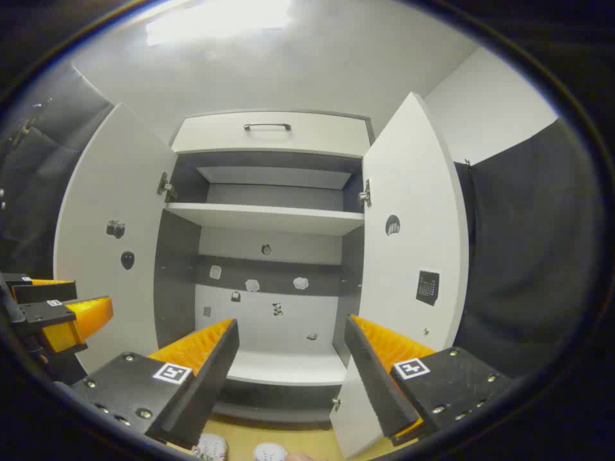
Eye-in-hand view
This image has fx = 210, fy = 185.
<question>How far does the camera sit from the surface at (122, 239)? Roughly is fine.</question>
<answer>The depth is 28 centimeters.</answer>
<question>Distance, the surface at (123, 193) to the surface at (273, 326)? Roughly is fine.</question>
<answer>Close to 64 centimeters.</answer>
<question>Give the range difference of the surface at (273, 326) relative to the surface at (123, 193). Roughly is fine.</question>
<answer>That's about 37 centimeters.</answer>
<question>The surface at (429, 146) vs the surface at (177, 177), which is nearer the lens?</question>
<answer>The surface at (429, 146), by the look of it.</answer>
<question>The surface at (129, 295) closer than 14 centimeters to the lens?</question>
<answer>No</answer>
